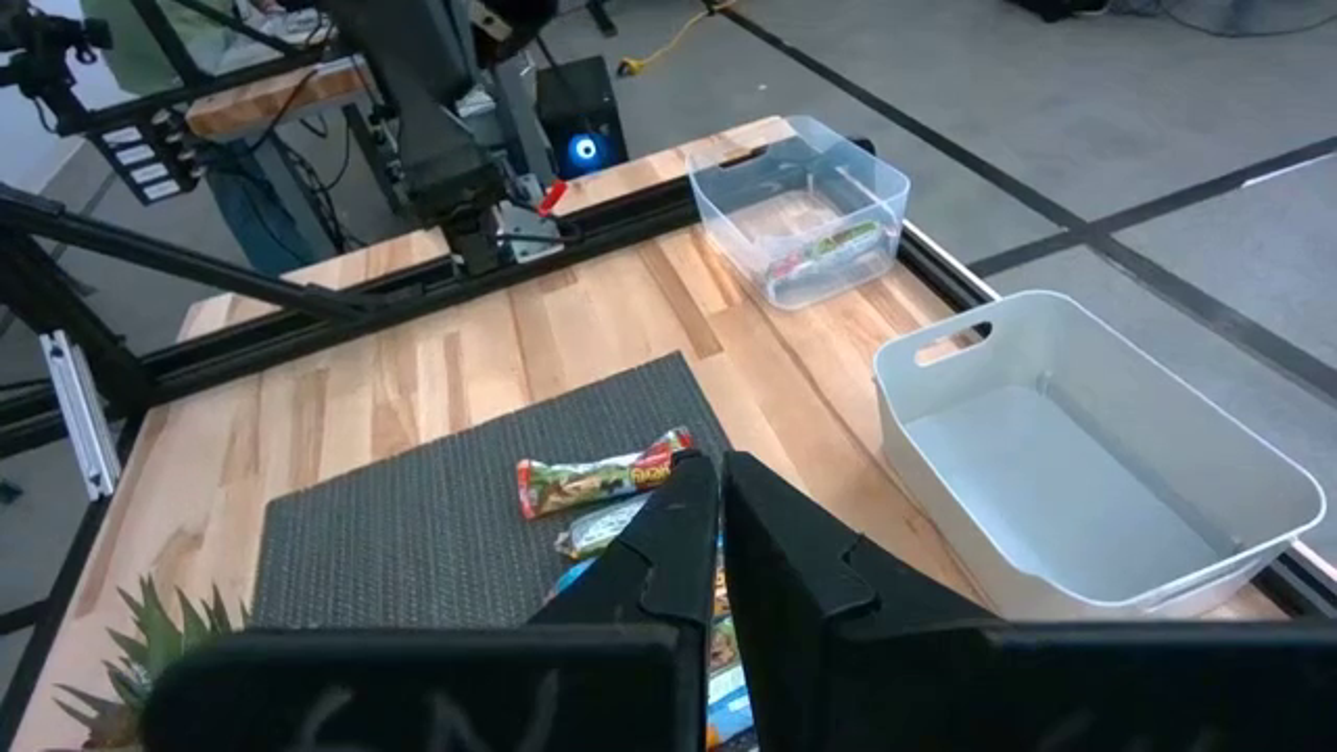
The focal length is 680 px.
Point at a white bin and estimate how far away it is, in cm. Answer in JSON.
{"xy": [1087, 452], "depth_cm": 43.5}
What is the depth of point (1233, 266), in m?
1.715
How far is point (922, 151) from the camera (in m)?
2.425
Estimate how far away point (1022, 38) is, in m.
2.956
